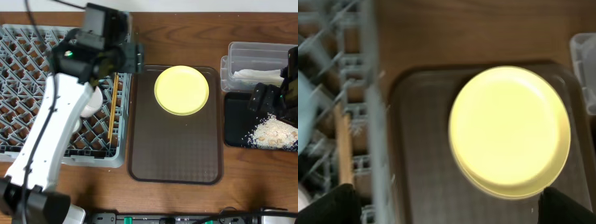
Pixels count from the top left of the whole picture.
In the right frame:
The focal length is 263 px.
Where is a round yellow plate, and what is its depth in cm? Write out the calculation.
Pixel: (509, 131)
Edge pixels: (510, 66), (510, 199)
Apparent size = 199 - 66 = 133 px
Actual size ≈ 19.1 cm
Distance from the camera = focal length · actual size / apparent size = 263 · 19.1 / 133 = 37.8 cm
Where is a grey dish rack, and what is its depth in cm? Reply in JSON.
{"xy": [370, 81], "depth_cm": 30.1}
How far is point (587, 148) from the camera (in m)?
0.410
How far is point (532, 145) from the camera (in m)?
0.394
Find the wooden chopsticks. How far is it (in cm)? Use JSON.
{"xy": [344, 150], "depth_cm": 32.3}
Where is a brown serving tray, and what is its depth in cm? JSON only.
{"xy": [419, 161], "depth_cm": 35.5}
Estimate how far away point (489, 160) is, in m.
0.376
